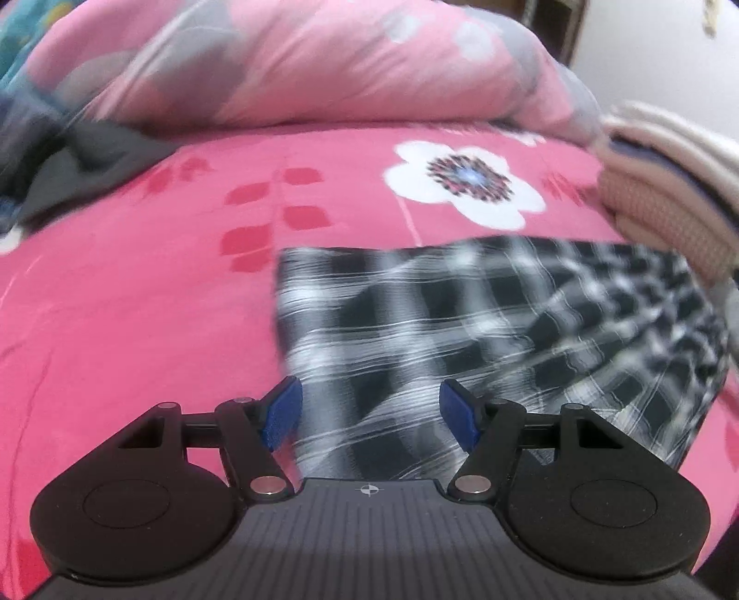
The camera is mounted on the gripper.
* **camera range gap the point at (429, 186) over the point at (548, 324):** 7.1 inches
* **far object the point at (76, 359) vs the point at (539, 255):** the point at (539, 255)
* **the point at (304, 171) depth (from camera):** 15.3 inches
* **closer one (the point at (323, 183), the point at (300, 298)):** the point at (300, 298)
